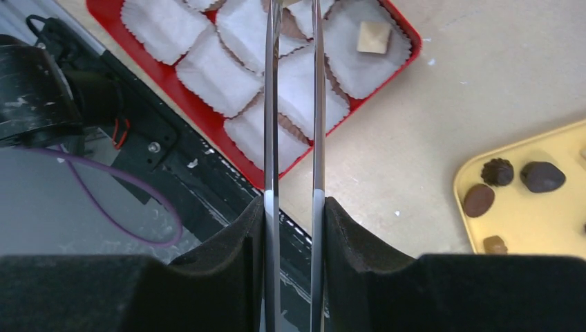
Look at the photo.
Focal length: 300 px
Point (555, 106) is 0 cm above the table.
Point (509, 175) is 2 cm above the table.
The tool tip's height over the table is 19 cm.
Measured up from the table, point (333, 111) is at 2 cm.
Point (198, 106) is 2 cm above the table.
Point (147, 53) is 2 cm above the table.
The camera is 33 cm above the table.
